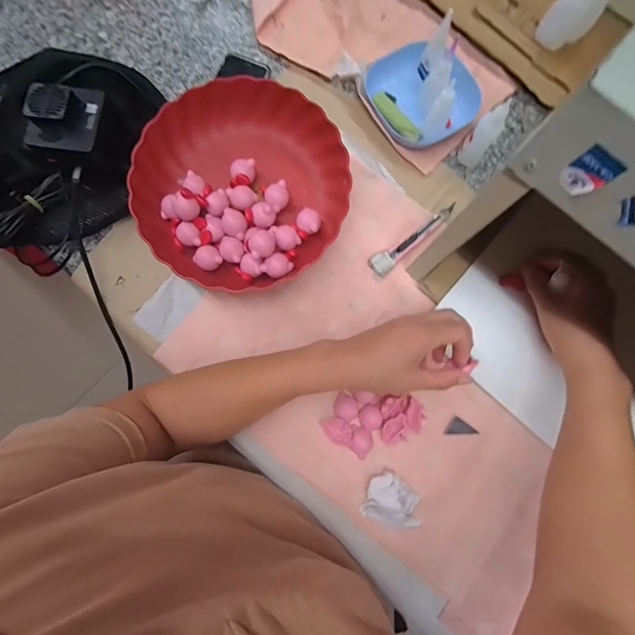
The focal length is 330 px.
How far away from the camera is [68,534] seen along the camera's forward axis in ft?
0.585

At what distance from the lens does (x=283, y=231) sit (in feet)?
1.276

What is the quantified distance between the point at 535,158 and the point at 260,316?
0.984 feet

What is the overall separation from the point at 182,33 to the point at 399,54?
311 millimetres

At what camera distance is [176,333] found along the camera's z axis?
0.391m

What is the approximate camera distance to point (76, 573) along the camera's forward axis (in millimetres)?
168

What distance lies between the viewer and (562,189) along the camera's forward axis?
7.49 inches

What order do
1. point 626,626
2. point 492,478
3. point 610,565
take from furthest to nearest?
point 492,478 → point 610,565 → point 626,626

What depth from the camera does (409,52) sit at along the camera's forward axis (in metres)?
0.445

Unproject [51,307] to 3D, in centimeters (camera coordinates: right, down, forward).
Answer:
(-40.7, -1.5, 50.6)

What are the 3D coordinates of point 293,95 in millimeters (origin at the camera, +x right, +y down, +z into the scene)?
(-28, -257, 382)

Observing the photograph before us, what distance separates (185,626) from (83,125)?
17.81 inches

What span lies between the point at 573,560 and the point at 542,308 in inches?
9.06

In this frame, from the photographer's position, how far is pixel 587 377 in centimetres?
31.5

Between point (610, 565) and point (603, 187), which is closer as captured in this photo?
point (603, 187)

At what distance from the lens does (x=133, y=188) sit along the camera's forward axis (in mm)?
384

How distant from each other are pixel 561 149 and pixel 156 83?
0.501m

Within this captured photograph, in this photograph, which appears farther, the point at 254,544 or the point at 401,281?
the point at 401,281

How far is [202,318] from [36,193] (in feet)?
0.830

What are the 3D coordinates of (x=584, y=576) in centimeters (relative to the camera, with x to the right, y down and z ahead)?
(19.9, 19.3, 24.6)

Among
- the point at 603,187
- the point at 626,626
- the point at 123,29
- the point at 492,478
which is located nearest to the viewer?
the point at 603,187

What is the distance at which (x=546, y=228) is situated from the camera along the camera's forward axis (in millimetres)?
394

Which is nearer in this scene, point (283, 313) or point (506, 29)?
point (283, 313)
